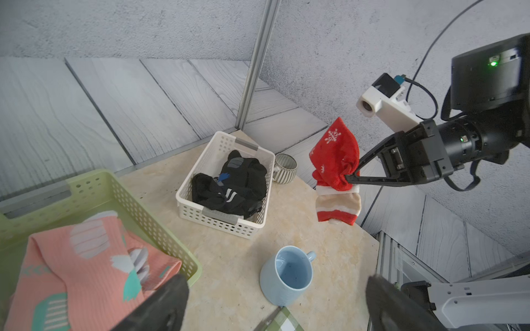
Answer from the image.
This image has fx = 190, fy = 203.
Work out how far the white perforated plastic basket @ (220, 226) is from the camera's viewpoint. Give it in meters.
Maybe 0.456 m.
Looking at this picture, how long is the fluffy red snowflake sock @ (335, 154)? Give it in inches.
Estimated 5.6 in.
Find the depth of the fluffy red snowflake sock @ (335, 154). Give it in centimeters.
Roughly 27.0 cm.
